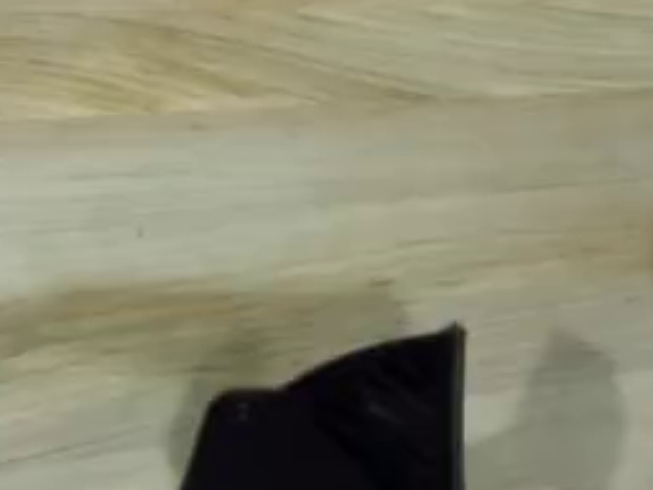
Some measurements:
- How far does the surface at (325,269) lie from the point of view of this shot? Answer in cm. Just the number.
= 41.1
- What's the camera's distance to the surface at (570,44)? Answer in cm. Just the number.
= 45.2
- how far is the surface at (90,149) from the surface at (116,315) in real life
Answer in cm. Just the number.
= 7.0
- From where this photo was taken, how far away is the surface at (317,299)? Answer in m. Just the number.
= 0.408
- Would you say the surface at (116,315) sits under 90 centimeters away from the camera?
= Yes
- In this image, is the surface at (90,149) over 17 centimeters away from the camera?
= Yes
